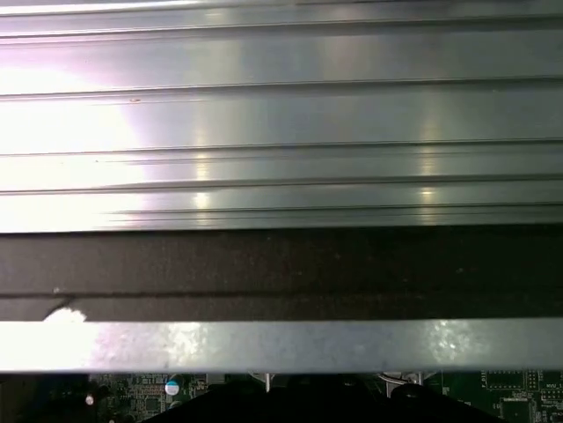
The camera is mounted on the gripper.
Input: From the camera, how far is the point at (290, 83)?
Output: Approx. 22.1 centimetres
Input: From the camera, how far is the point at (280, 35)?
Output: Approx. 22.5 centimetres
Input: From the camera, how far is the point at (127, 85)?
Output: Approx. 22.6 centimetres
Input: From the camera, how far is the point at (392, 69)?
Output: Approx. 22.1 centimetres
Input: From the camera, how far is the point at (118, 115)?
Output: Approx. 22.6 centimetres
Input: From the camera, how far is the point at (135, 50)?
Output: Approx. 22.7 centimetres
